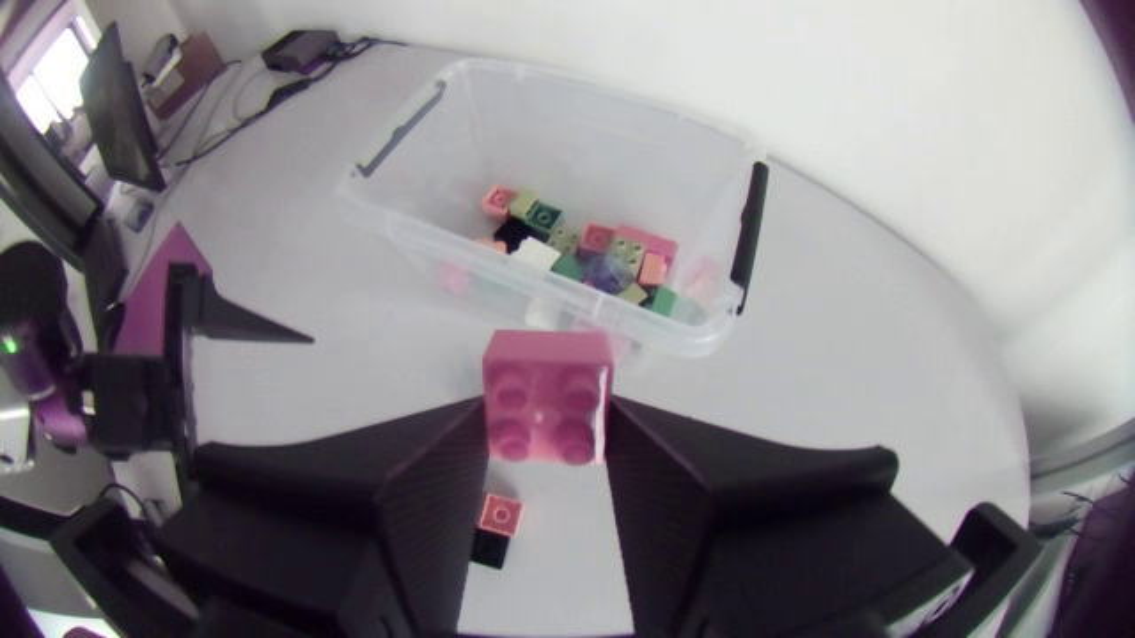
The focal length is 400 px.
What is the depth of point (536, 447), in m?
0.097
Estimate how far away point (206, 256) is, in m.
0.471
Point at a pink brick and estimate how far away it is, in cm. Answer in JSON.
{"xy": [550, 394], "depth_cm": 9.4}
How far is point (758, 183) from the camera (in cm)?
23.4
